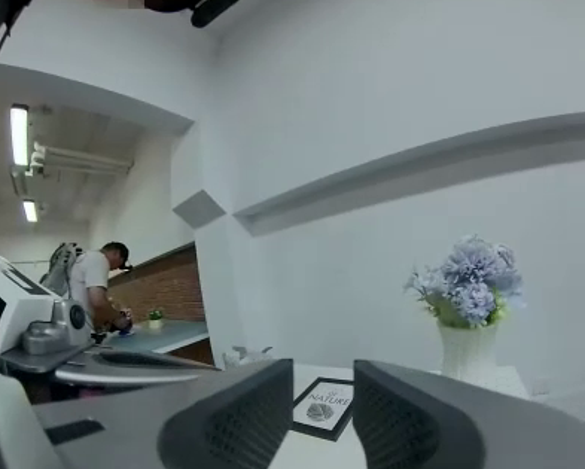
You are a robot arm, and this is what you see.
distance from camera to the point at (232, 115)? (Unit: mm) 1422mm
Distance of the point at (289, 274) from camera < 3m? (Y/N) Y
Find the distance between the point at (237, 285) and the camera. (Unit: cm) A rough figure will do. 131cm
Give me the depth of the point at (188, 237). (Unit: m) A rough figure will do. 1.76m
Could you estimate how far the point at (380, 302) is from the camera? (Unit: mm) 962mm
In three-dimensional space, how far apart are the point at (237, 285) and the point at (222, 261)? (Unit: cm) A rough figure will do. 19cm
